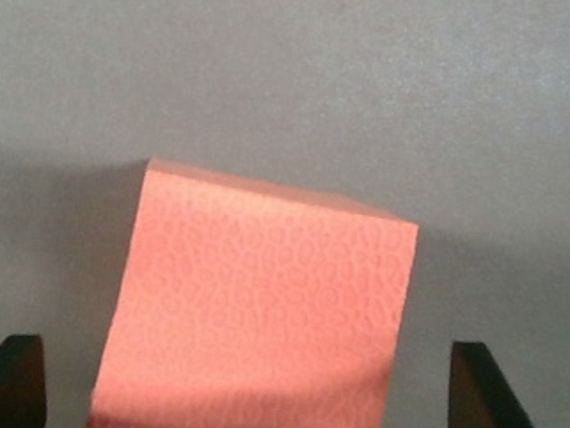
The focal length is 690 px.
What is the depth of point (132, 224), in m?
0.189
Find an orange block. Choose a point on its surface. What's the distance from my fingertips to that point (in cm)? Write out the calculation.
Where the fingertips would meet: at (248, 381), depth ≈ 16.4 cm
Orange block: at (253, 345), depth ≈ 13.3 cm
Ahead = object depth - fingertip depth = 13.3 - 16.4 = -3.1 cm
Right of the fingertips ≈ 0.3 cm
Down from the fingertips ≈ -1.9 cm
Straight-line distance = √(ahead² + right² + down²) = √((-3.1)² + 0.3² + (-1.9)²) = 3.6 cm
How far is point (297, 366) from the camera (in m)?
0.134
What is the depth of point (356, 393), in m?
0.135
